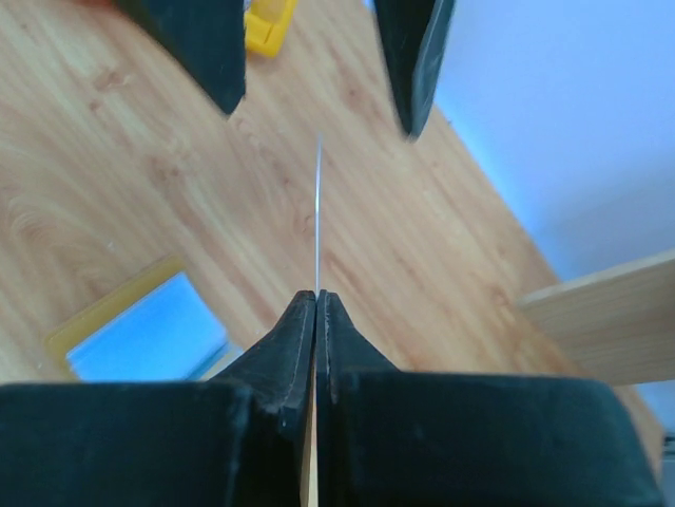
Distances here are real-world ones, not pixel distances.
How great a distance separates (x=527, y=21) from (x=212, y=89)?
554 millimetres

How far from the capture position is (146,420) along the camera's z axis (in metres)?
0.032

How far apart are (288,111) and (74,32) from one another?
0.665ft

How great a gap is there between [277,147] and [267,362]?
0.379 m

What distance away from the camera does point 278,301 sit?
382 mm

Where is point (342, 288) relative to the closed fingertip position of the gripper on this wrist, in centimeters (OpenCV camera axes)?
(1.8, 1.6, 28.0)

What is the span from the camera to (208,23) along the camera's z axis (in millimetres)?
143

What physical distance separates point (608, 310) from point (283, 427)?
1.931ft

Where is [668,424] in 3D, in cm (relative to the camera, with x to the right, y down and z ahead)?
(51.8, 26.7, 73.3)

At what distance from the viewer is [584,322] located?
1.868ft

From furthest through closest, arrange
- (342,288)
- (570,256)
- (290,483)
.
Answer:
(570,256) > (342,288) > (290,483)

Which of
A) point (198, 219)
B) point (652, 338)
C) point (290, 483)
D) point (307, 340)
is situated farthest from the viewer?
point (652, 338)

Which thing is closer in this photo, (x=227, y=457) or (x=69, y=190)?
(x=227, y=457)

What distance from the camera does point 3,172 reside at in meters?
0.286

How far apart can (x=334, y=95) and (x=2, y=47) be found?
32.2cm

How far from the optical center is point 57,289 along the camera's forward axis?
0.282 meters

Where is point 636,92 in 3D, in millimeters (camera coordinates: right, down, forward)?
(354, -191, 551)

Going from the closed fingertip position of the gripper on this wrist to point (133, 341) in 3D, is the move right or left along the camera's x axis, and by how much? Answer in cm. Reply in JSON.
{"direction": "left", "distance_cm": 11.5}

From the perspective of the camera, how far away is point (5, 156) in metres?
0.290

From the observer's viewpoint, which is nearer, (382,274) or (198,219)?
(198,219)

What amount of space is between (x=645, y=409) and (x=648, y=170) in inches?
14.91

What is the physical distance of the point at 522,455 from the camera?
3.1cm

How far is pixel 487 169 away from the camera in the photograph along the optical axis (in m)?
0.687

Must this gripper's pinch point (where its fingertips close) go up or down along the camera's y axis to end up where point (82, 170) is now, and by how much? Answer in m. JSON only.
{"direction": "up", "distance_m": 0.078}

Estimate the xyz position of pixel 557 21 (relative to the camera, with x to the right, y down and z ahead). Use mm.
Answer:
(266, -281, 558)

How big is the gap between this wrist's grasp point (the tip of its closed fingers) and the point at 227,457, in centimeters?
11.6

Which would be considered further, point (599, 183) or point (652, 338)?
point (599, 183)
